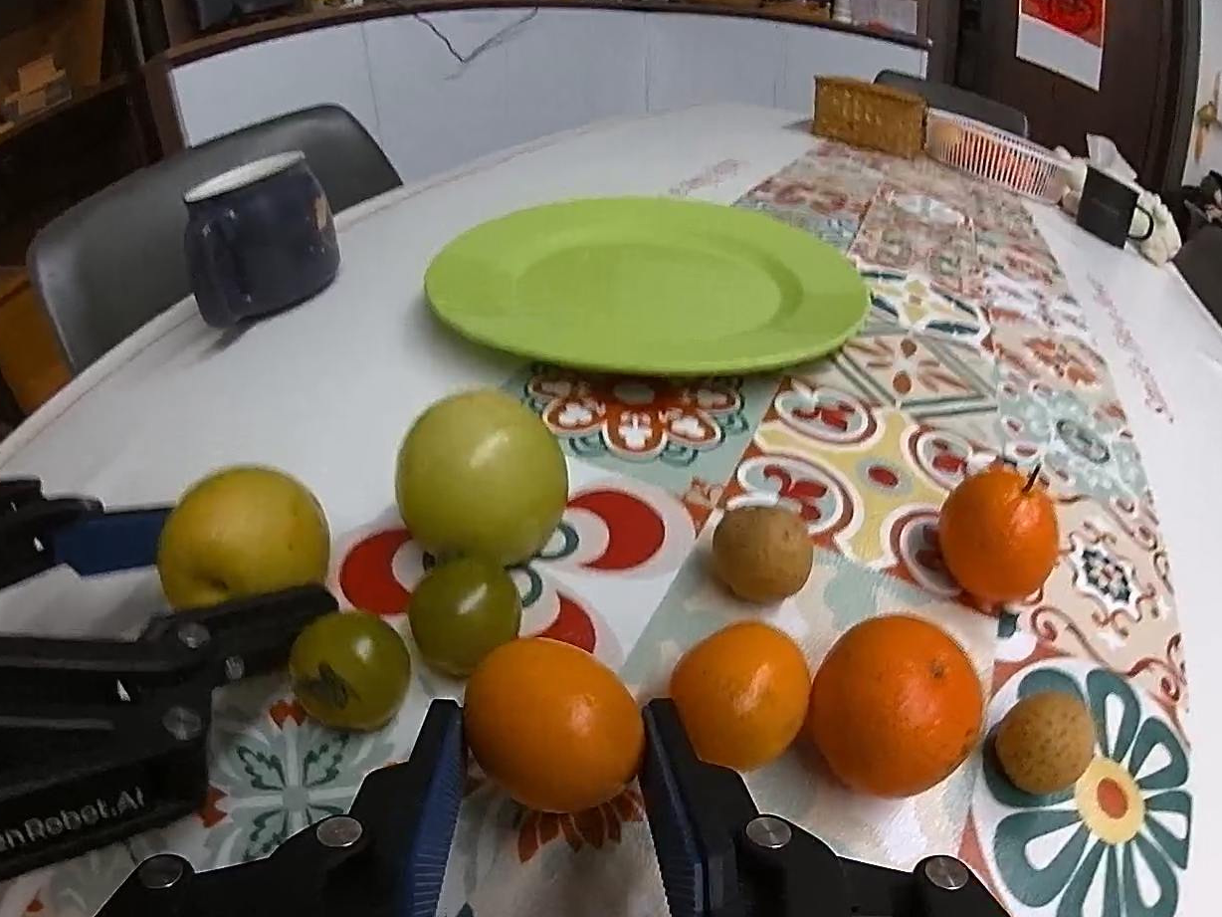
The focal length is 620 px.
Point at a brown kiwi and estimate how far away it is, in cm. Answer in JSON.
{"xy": [764, 554], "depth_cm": 14.6}
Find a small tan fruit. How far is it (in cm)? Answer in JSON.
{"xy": [1043, 743], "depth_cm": 10.4}
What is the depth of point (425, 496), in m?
0.16
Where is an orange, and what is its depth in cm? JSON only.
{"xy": [553, 723], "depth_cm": 10.2}
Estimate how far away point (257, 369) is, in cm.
27.4
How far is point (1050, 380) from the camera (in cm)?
23.7
